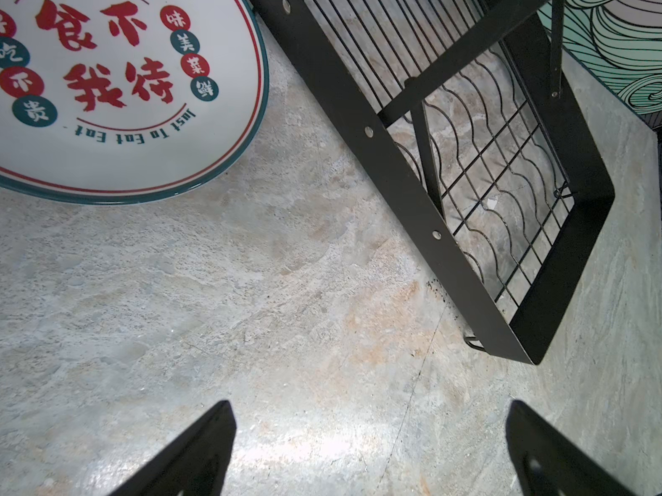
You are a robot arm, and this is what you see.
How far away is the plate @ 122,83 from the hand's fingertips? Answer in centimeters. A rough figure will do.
25 centimetres
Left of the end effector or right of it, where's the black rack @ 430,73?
Right
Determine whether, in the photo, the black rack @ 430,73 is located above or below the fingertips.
Above
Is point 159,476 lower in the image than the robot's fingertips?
Yes
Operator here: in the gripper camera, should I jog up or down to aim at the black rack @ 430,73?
Up
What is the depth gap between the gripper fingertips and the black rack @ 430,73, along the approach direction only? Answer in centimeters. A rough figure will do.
13 centimetres
